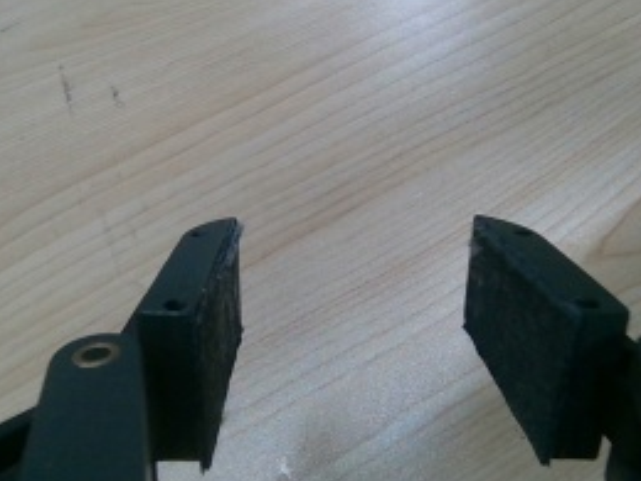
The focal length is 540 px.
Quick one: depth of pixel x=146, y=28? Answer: 257 millimeters
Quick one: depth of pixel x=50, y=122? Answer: 230 millimeters
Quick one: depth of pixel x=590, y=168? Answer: 181 millimeters
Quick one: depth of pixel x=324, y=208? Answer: 186 millimeters
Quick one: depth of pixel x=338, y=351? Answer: 158 millimeters
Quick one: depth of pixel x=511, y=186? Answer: 181 millimeters
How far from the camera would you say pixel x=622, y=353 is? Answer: 71 millimeters
